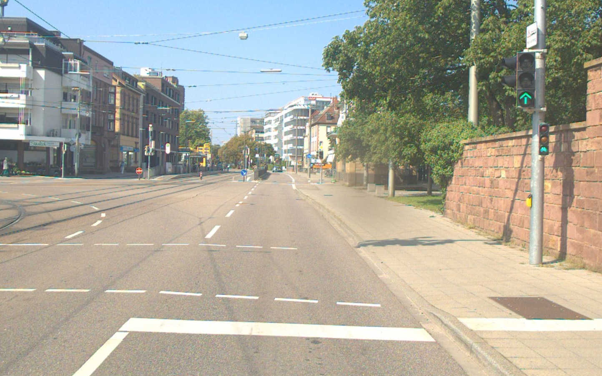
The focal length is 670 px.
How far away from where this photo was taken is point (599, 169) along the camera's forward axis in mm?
9901

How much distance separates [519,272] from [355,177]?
4520 centimetres

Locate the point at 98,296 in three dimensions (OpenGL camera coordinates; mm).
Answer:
(-2324, -1179, -7716)

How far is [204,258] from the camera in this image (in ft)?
35.6

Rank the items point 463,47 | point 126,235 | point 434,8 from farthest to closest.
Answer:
point 463,47 → point 434,8 → point 126,235

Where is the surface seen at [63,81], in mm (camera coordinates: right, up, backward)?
(-25261, 10766, -70547)

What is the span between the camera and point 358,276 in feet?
32.1

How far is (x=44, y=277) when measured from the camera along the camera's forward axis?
8923mm

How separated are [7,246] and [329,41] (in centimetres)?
1438

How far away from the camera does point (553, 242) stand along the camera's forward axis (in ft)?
38.3

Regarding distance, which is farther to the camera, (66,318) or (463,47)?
(463,47)

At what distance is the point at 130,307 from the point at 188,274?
202cm

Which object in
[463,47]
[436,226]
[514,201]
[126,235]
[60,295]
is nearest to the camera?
[60,295]

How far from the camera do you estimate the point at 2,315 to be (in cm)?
672

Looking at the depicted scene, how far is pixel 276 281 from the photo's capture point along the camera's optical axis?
9.04 metres

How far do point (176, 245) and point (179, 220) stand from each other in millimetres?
5990

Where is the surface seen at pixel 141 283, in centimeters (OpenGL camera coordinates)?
(-202, -115, -854)

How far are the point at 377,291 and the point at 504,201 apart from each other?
650 cm

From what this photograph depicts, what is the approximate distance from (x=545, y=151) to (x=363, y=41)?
10726mm

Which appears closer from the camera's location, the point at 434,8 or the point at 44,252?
the point at 44,252

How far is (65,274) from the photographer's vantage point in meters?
9.14

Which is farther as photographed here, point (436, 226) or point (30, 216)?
point (30, 216)

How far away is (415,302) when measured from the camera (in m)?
7.99
